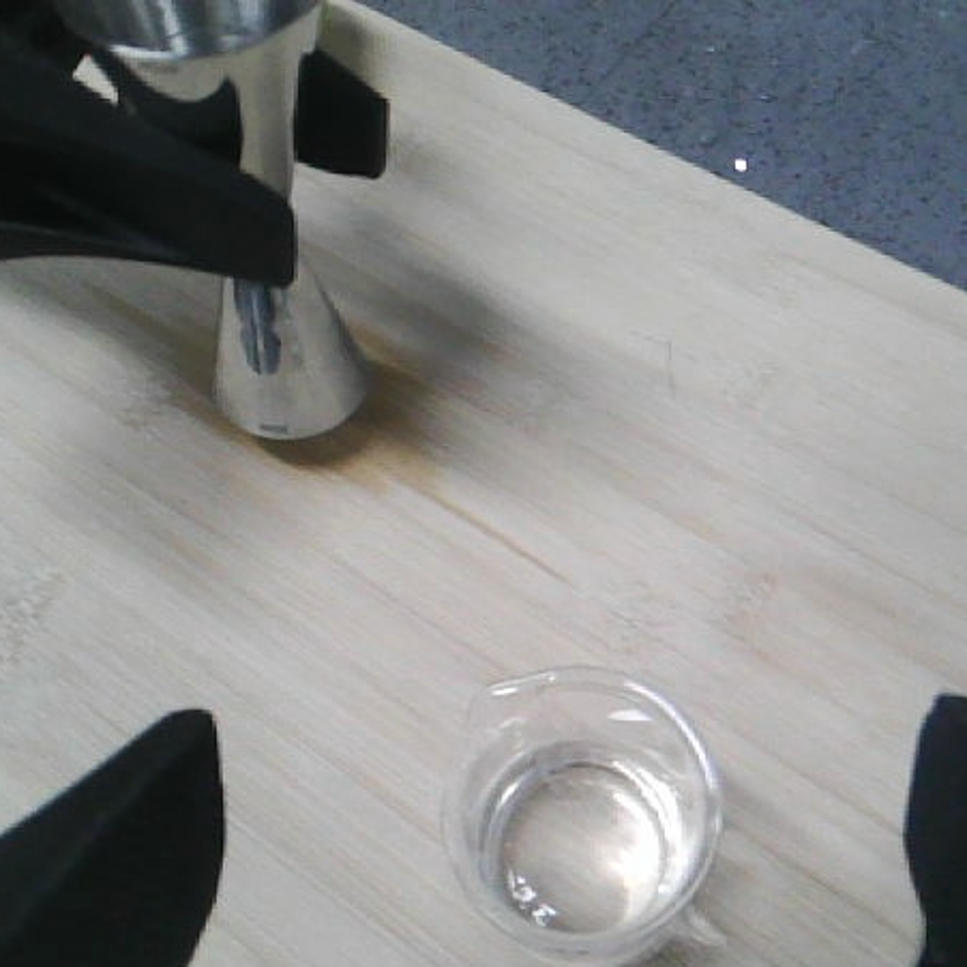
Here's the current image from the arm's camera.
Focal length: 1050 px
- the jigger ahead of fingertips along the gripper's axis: 0.160 m.
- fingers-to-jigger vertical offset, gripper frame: Up 0.009 m.
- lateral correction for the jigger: Left 0.072 m.
